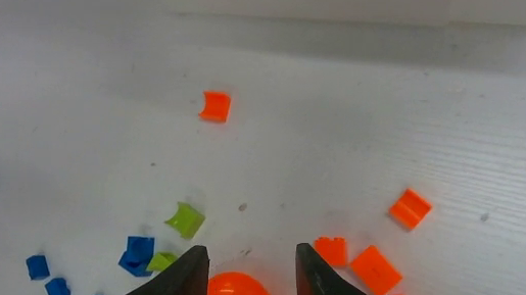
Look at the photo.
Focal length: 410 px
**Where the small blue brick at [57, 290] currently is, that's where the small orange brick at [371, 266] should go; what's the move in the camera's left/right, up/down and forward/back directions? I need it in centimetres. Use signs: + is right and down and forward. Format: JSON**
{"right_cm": -19.2, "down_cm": 2.7, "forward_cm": 6.8}

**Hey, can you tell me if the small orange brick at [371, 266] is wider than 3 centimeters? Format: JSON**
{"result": false}

